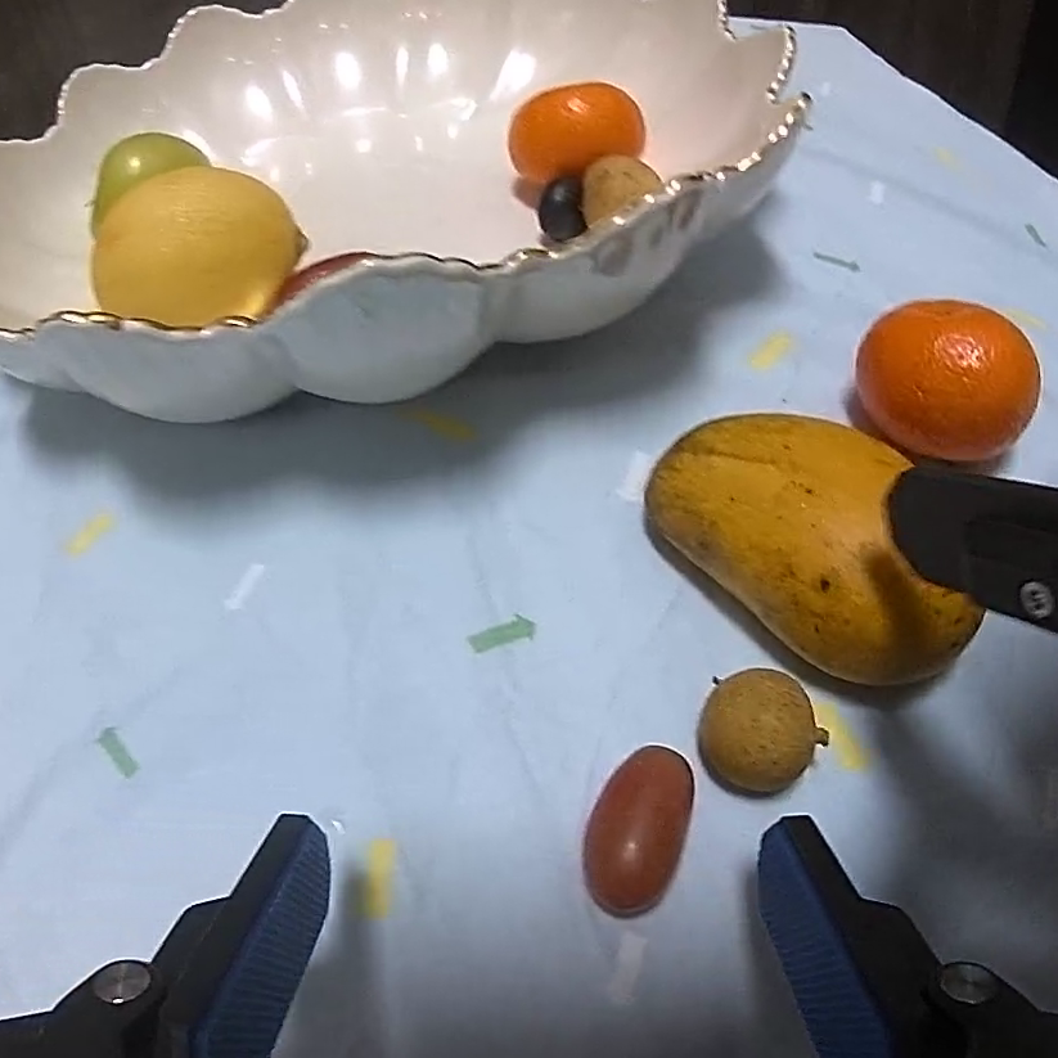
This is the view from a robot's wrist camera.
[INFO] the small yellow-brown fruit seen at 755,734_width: 2.2 cm
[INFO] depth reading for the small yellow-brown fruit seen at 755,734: 13.6 cm
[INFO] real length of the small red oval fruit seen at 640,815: 3.1 cm
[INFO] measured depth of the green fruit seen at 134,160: 20.5 cm
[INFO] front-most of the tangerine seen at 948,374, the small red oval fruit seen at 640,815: the small red oval fruit
